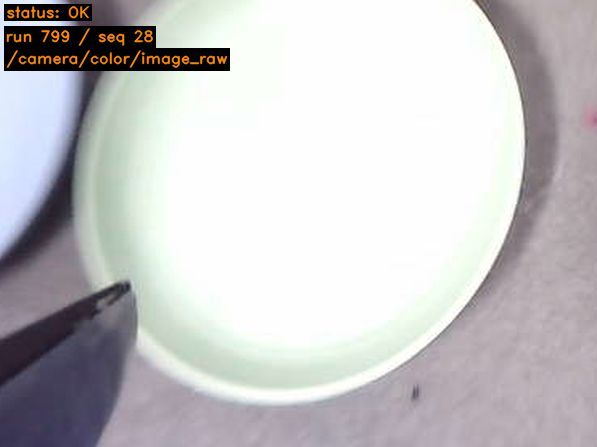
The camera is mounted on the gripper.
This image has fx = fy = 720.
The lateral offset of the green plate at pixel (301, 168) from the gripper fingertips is 1.7 inches left.
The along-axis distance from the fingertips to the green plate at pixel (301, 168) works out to 7.4 inches.
